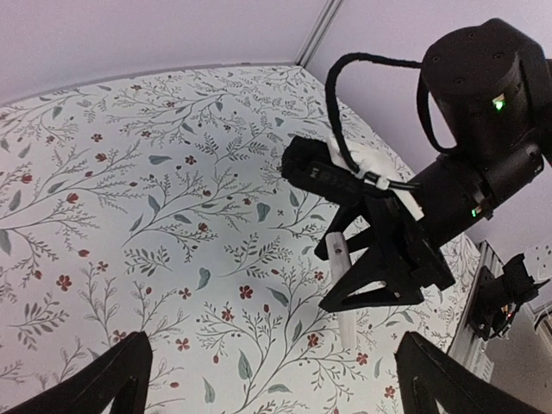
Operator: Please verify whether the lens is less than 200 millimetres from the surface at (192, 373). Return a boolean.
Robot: False
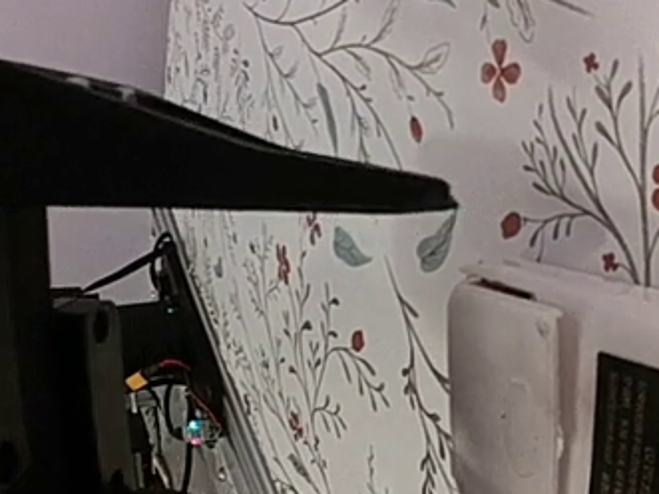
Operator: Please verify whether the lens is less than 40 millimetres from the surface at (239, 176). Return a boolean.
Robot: False
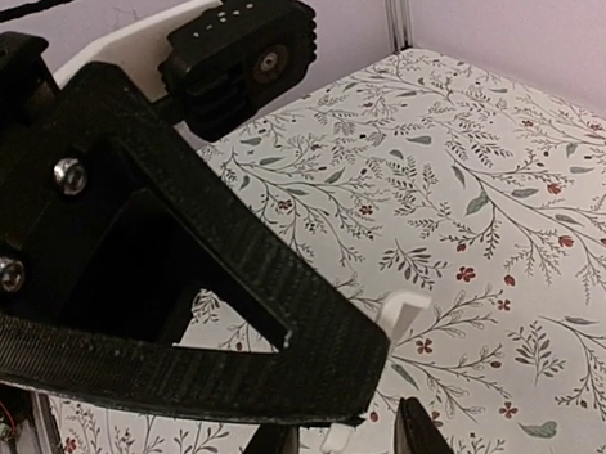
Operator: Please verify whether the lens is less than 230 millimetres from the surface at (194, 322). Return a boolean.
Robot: False
